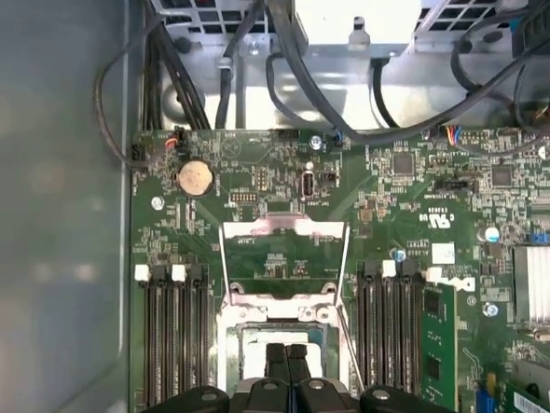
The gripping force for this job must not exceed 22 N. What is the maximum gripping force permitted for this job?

The maximum gripping force permitted is 22 N.

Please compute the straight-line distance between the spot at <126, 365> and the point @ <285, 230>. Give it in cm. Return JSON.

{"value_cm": 12.2}

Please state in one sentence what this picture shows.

The picture shows a green computer motherboard inside a metal chassis, viewed from above with a dark gripper at the bottom edge.

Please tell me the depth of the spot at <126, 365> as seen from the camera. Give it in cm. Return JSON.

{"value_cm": 21.0}

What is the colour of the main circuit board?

Green

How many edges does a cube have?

Twelve edges

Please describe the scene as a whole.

A circuit board is mounted in a metal enclosure, with a metal-framed processor socket near the centre and groups of long, dark slots on either side. Dark cables run across the upper part of the scene, and a round, coin-like battery sits at the upper left of the board. The black fingers of a gripper reach in from the bottom edge towards the socket.

